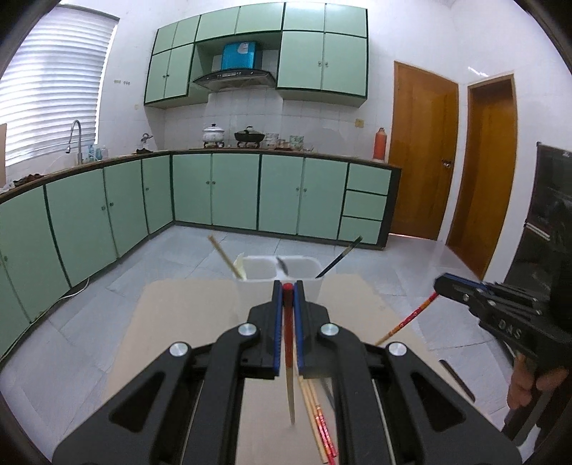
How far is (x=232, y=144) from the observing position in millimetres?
2289

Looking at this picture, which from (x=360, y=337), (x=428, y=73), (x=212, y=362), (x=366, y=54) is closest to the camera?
(x=212, y=362)

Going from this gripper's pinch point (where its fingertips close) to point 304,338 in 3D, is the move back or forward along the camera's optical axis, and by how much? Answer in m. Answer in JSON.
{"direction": "back", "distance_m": 0.059}

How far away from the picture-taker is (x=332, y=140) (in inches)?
84.09

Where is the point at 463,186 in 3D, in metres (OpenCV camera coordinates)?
(2.044, -0.556, 1.900)

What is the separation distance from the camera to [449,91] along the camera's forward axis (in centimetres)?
162.9

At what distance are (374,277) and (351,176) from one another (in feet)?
2.719

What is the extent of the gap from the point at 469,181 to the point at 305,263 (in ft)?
8.553

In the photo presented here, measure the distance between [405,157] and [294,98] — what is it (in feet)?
4.420

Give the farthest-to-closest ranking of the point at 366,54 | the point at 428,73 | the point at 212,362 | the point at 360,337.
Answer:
the point at 428,73 → the point at 366,54 → the point at 360,337 → the point at 212,362

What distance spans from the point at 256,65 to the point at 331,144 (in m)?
1.176

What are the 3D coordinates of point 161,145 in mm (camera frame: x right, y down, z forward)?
(-1615, -1148, 2321)

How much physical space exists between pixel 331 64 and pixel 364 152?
1004mm

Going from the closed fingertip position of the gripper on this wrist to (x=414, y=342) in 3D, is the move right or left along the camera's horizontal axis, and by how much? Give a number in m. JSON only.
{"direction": "right", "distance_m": 0.257}

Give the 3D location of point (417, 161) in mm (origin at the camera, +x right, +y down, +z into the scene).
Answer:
(1457, -822, 2058)

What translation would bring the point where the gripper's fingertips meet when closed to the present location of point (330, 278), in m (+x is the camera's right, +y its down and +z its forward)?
(0.115, 0.082, 0.434)

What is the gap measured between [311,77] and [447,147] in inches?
68.13

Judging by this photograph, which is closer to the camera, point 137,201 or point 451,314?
point 451,314

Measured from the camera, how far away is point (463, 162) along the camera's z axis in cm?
182.3

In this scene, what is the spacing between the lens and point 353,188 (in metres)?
1.762

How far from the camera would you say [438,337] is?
93.8cm

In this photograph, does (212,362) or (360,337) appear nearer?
(212,362)

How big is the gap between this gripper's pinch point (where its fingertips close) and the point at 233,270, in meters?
0.205

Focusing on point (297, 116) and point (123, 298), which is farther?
point (297, 116)

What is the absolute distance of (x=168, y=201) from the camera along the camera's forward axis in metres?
2.000

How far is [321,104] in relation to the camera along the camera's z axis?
201.0 cm

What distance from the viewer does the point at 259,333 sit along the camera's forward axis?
0.237 feet
